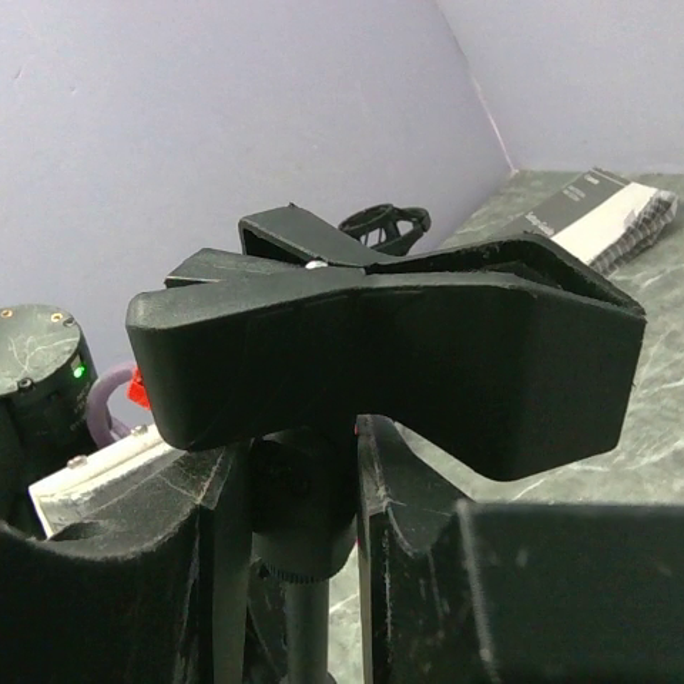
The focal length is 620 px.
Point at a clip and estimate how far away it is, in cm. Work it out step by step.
Pixel: (392, 349)
Edge pixels: (126, 316), (636, 367)
Size in the image = √((636 − 126)² + (367 − 316)²) = 513 px
True size ≈ 8.8 cm
Distance = focal length × true size / size in the image = 620 × 8.8 / 513 = 10.6 cm
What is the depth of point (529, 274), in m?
0.114
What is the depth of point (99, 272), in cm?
68.1
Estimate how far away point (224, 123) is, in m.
0.702
